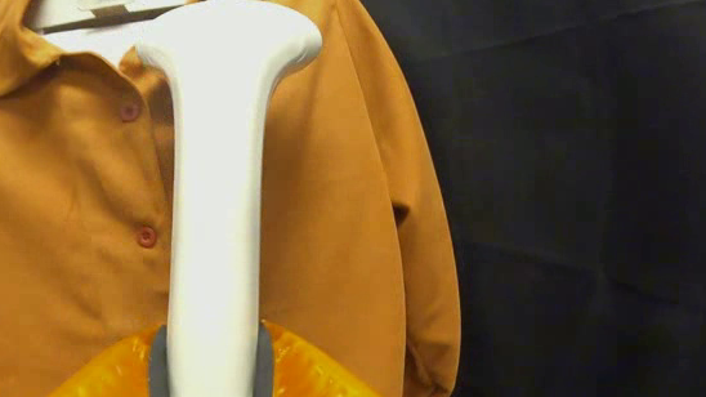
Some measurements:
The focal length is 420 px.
| the orange shirt at <50, 181> depth from viewpoint | 258 millimeters |
| the garment steamer at <215, 206> depth from viewpoint | 122 millimeters |
| the surface at <12, 186> depth value | 247 millimeters |
